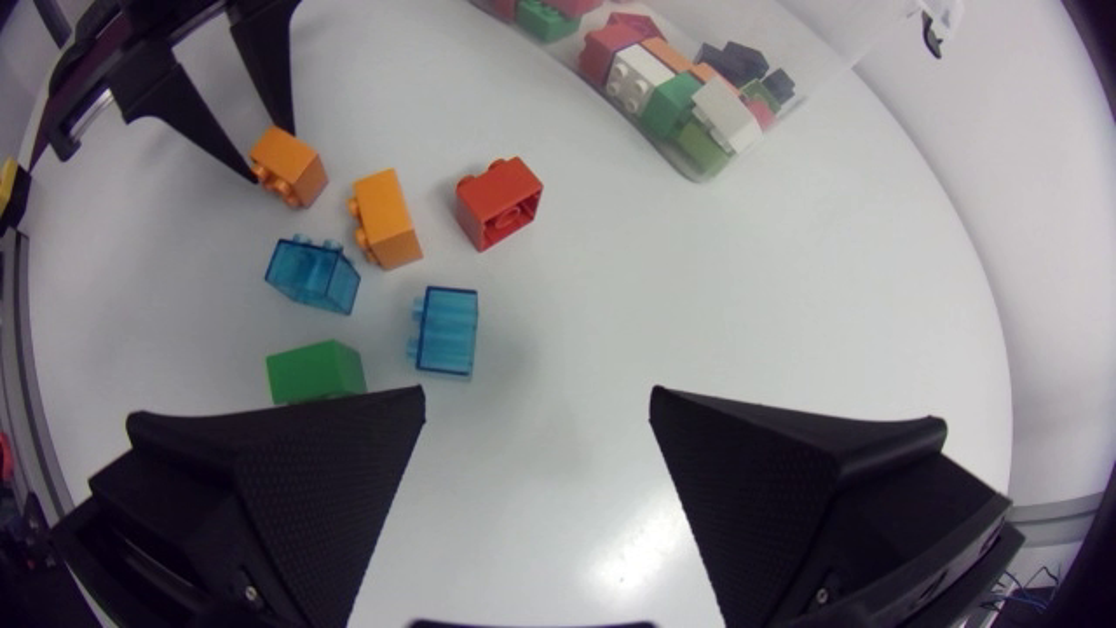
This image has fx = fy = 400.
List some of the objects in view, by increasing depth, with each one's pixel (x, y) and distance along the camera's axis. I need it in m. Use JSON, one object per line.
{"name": "green toy block", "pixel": [330, 368], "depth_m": 0.127}
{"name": "translucent blue toy block", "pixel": [321, 276], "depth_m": 0.137}
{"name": "translucent blue toy block", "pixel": [447, 318], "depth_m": 0.140}
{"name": "orange toy block", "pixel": [286, 166], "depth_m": 0.143}
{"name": "orange toy block", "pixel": [386, 234], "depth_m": 0.144}
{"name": "red toy block", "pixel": [504, 199], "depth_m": 0.155}
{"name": "red toy block", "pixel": [646, 25], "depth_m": 0.155}
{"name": "clear plastic container", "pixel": [705, 82], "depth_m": 0.156}
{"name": "white toy block", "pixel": [717, 105], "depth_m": 0.160}
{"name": "orange toy block", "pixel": [656, 46], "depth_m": 0.161}
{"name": "white toy block", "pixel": [635, 74], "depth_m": 0.187}
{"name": "red toy block", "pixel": [602, 44], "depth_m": 0.187}
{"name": "green toy block", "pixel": [694, 140], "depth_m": 0.188}
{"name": "green toy block", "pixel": [666, 109], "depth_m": 0.188}
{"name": "green toy block", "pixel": [543, 21], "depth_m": 0.206}

